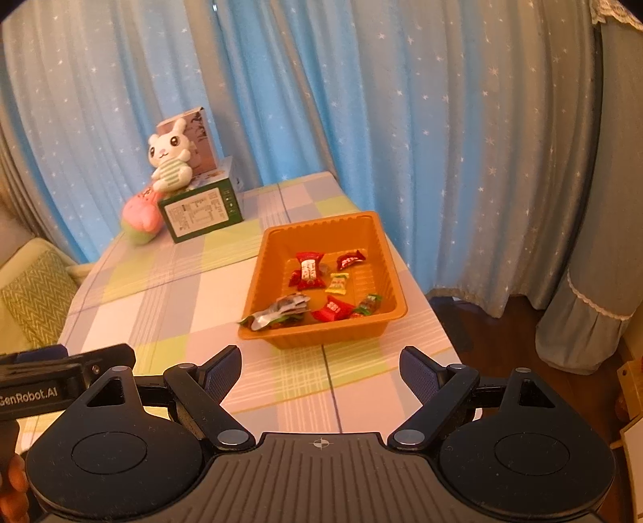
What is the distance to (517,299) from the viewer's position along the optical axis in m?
1.310

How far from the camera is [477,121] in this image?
819mm

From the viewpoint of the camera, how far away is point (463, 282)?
51.42 inches

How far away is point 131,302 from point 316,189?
1.896 ft

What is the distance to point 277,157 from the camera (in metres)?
1.010

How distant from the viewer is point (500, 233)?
1.047 m

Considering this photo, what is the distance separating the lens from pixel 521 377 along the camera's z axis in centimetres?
7.4

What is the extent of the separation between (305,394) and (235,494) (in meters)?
0.339

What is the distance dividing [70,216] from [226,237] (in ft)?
3.889

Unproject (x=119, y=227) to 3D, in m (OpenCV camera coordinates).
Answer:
(-0.971, -0.245, 1.210)

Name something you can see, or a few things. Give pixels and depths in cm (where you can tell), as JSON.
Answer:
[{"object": "silver wrapper", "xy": [281, 310], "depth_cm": 41.0}, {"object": "orange tray", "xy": [386, 250], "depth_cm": 45.3}, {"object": "white bunny toy", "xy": [169, 163], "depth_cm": 66.1}, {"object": "green-patterned seat", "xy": [36, 294]}, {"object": "green box", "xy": [201, 211], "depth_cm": 71.7}]

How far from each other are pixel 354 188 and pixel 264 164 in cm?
33.1

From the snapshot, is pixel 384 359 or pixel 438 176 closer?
pixel 384 359

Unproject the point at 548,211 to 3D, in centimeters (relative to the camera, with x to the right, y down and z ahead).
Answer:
(96.2, -28.2, 98.1)

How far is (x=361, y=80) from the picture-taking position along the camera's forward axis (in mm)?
800

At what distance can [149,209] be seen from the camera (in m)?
0.739

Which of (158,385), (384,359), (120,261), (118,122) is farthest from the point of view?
(118,122)

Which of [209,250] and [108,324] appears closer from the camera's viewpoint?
[108,324]
